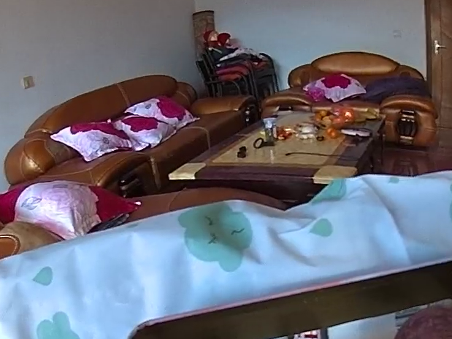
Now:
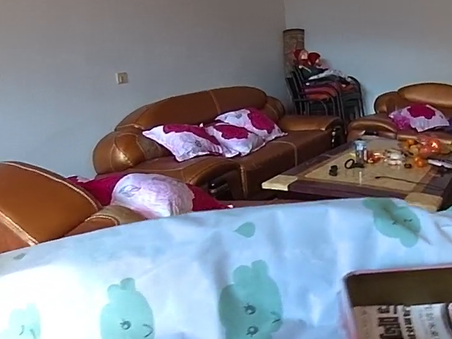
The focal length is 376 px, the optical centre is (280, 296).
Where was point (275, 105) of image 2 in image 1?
[186, 90]
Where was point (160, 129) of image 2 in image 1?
[67, 131]
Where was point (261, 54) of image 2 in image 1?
[170, 40]
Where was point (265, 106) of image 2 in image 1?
[176, 92]
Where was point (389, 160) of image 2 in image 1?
[301, 134]
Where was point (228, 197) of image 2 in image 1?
[140, 192]
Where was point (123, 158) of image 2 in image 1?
[33, 165]
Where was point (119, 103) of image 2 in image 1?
[27, 108]
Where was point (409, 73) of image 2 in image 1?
[323, 44]
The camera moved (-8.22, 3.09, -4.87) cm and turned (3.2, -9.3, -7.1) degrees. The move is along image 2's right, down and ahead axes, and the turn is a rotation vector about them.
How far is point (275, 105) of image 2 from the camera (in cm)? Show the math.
Match in image 1: (186, 90)
Lens distortion: too large to triangulate
Depth by eye ≈ 345.2 cm
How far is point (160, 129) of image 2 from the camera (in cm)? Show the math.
Match in image 1: (67, 131)
Lens distortion: too large to triangulate
Depth by eye ≈ 220.2 cm
